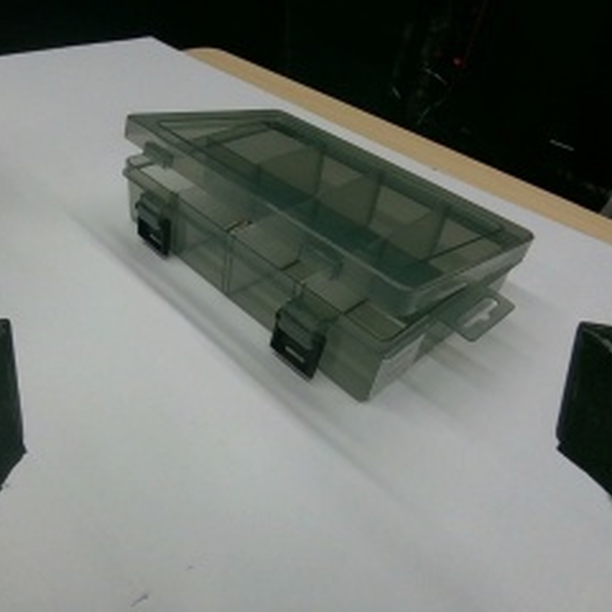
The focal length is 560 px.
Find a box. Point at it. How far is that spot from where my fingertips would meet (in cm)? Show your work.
Where the fingertips would meet: at (282, 337), depth ≈ 11.2 cm
Box: at (365, 261), depth ≈ 23.6 cm
Forward = object depth - fingertip depth = 23.6 - 11.2 = 12.4 cm
Right of the fingertips ≈ 4.5 cm
Down from the fingertips ≈ -2.5 cm
Distance = sqrt(forward^2 + right^2 + down^2) = sqrt(12.4^2 + 4.5^2 + (-2.5)^2) = 13.4 cm
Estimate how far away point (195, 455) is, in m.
0.227
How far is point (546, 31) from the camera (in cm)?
154.3
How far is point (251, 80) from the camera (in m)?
0.635
